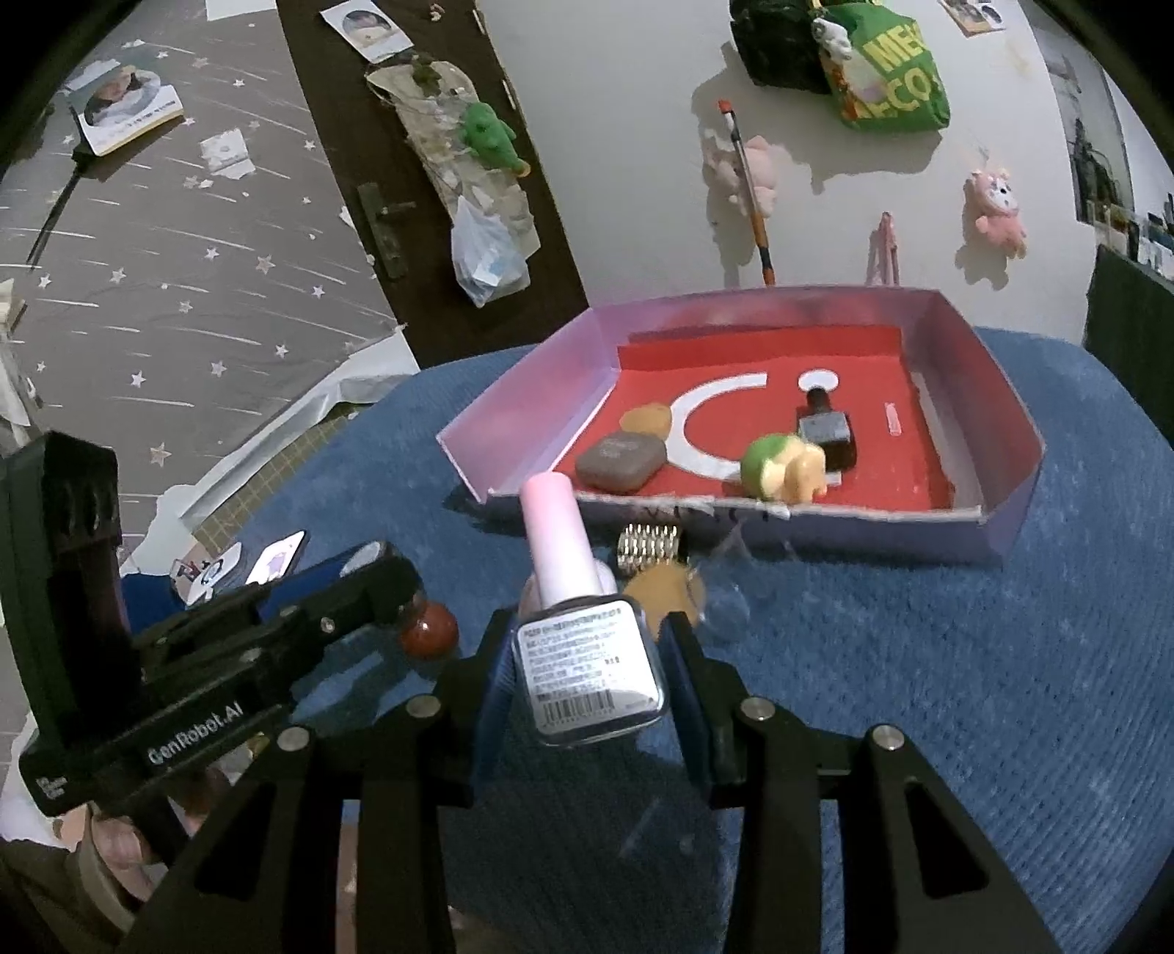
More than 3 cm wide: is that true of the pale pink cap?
No

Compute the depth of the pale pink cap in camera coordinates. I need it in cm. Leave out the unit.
12.0

